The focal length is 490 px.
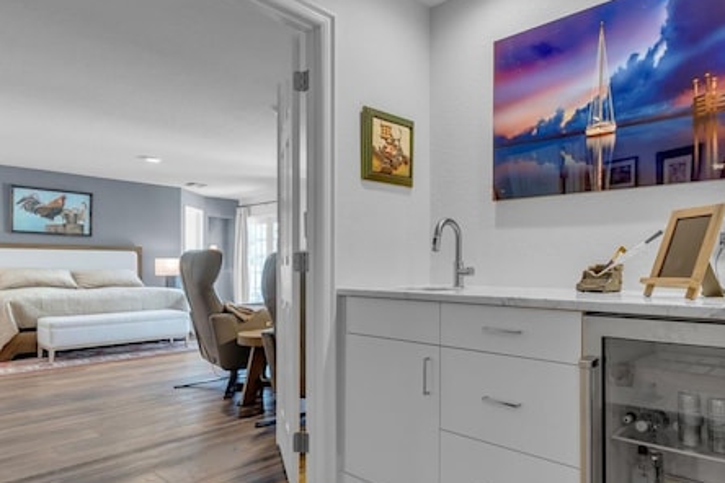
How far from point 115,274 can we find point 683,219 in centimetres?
738

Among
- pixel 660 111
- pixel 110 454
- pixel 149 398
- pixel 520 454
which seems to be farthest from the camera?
pixel 149 398

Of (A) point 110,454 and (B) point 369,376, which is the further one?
(A) point 110,454

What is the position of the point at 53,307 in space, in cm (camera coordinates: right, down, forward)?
(-342, 77, 591)

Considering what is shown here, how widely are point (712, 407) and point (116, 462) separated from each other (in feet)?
8.78

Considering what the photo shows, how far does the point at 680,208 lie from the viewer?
1.69 metres

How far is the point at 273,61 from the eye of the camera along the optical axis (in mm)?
3540

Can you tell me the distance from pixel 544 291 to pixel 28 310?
5762 millimetres

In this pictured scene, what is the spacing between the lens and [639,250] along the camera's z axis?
5.85 ft

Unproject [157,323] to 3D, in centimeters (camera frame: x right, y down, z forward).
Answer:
(-243, 102, 621)

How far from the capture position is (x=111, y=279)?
7.24 metres

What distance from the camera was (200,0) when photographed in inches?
109

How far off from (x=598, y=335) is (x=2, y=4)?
331cm

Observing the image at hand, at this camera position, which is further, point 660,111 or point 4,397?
point 4,397

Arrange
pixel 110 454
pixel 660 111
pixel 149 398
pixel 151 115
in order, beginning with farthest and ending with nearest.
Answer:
pixel 151 115, pixel 149 398, pixel 110 454, pixel 660 111

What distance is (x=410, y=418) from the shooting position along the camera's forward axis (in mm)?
1817

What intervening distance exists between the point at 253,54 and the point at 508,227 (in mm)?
2156

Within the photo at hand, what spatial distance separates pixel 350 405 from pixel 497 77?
1.64 m

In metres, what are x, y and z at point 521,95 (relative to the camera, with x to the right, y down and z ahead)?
(0.73, -0.66, 2.22)

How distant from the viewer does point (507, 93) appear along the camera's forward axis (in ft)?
7.47

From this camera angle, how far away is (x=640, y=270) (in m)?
1.77

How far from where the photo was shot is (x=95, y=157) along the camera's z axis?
255 inches

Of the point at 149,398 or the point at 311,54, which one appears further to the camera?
the point at 149,398
